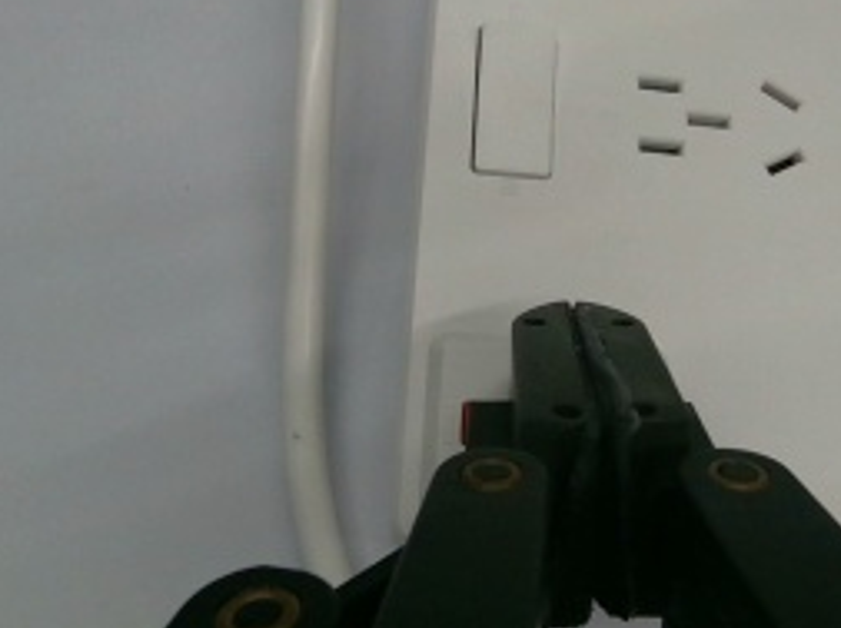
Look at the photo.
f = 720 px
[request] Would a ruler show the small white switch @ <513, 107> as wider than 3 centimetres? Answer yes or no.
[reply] No.
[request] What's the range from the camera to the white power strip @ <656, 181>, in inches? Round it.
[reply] The white power strip @ <656, 181> sits about 5 inches away.
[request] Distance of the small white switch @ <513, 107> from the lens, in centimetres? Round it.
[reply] Roughly 13 centimetres from the viewpoint.
